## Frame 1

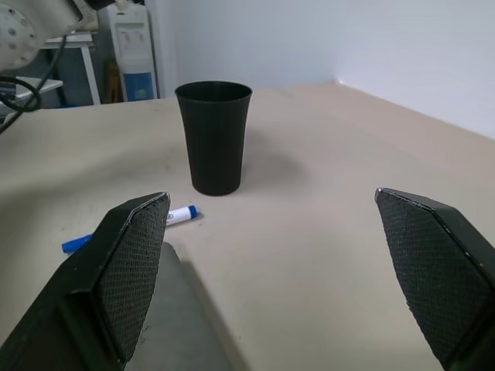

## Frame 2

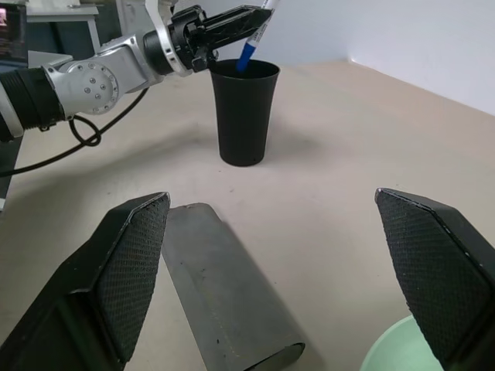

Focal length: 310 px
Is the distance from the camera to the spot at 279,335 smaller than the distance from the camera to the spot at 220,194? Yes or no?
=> Yes
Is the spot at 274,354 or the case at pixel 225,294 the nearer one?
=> The spot at 274,354
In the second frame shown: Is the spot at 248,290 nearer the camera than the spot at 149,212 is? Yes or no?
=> No
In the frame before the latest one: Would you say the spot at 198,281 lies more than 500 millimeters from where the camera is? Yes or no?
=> No
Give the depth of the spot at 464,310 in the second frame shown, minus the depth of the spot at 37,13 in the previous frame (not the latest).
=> -214 millimeters
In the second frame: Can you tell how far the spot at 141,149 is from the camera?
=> 400 millimeters
